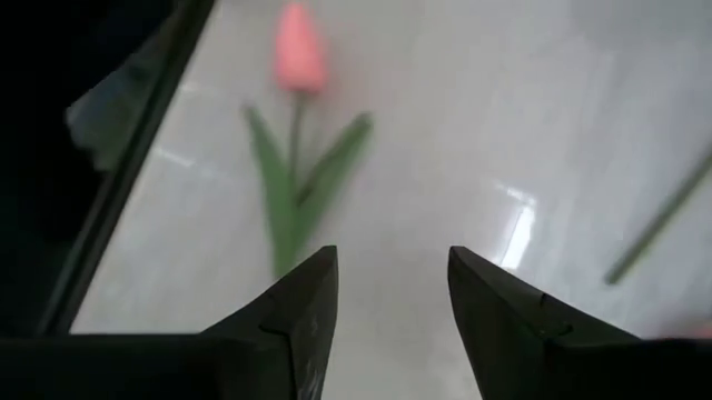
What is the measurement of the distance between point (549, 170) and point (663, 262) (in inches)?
3.04

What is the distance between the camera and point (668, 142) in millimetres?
200

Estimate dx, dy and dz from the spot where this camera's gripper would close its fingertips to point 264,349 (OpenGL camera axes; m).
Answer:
(-0.024, -0.001, 0.060)

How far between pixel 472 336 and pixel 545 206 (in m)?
0.14

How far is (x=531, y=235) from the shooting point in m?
0.20

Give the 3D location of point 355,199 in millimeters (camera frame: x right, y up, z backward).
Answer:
(-3, 2, -214)

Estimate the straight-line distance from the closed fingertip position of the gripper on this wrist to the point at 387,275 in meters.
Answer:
0.10

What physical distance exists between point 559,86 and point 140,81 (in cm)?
26.7

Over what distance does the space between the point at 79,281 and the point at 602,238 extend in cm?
31.7

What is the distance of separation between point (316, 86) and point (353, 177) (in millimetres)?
56

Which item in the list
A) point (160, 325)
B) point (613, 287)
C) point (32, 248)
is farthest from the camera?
point (32, 248)

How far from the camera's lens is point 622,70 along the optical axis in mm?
207

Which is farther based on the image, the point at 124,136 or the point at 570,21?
the point at 124,136

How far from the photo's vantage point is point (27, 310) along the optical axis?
0.24 m

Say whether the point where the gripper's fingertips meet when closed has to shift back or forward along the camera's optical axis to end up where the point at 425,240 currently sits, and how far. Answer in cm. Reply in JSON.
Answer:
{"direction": "forward", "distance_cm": 9.8}

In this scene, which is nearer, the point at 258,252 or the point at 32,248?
the point at 258,252

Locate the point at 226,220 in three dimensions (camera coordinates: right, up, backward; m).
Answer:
(-0.083, -0.011, -0.221)

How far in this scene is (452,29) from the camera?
0.22 m

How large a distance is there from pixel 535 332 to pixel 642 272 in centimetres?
18.2

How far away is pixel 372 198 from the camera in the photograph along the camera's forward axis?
213mm

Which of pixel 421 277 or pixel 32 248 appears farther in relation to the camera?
pixel 32 248

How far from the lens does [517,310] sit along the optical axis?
67 millimetres

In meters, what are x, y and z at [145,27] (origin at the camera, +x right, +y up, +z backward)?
(-0.149, 0.122, -0.246)

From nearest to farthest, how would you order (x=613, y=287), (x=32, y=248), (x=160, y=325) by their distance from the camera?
(x=613, y=287)
(x=160, y=325)
(x=32, y=248)

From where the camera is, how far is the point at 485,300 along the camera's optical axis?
7.9 centimetres

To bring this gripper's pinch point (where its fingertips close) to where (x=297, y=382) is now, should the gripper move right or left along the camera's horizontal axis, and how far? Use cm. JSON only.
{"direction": "left", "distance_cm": 2.2}

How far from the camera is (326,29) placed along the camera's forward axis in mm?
229
